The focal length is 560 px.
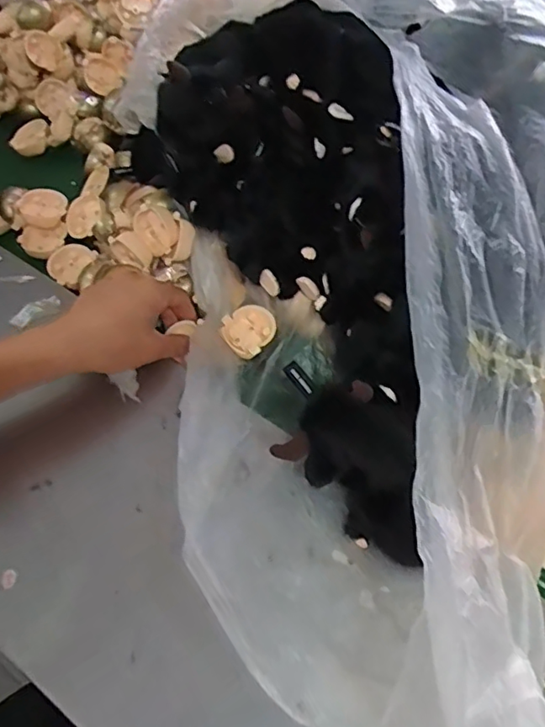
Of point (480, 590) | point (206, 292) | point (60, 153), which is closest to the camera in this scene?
point (480, 590)

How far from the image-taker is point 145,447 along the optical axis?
44.7 centimetres

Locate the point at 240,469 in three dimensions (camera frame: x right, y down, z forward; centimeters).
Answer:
(-2.5, 8.1, 43.8)

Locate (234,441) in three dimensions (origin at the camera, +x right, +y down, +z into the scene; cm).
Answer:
(-3.1, 6.1, 44.9)

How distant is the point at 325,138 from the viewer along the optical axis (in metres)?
0.50

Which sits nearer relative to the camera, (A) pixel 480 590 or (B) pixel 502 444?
(A) pixel 480 590

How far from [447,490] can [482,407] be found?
56mm

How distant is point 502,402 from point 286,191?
26.0 cm

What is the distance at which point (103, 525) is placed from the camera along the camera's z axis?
419mm

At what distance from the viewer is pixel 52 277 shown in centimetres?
54.0

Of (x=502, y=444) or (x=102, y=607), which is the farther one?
(x=102, y=607)

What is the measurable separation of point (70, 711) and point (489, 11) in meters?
0.61

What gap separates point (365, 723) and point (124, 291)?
330mm

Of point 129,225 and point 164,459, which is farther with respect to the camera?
point 129,225

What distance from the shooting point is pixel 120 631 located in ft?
1.26

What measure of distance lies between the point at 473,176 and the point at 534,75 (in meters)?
0.13

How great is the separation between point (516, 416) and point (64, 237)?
0.46 meters

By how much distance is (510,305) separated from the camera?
370 millimetres

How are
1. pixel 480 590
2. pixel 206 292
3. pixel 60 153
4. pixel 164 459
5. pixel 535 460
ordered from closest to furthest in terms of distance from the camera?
pixel 480 590 → pixel 535 460 → pixel 164 459 → pixel 206 292 → pixel 60 153

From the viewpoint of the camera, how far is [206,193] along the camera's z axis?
531mm

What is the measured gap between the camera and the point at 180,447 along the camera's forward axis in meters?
0.42

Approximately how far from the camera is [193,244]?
544mm

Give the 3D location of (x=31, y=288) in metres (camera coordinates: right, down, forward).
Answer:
(-0.230, -0.072, 0.526)
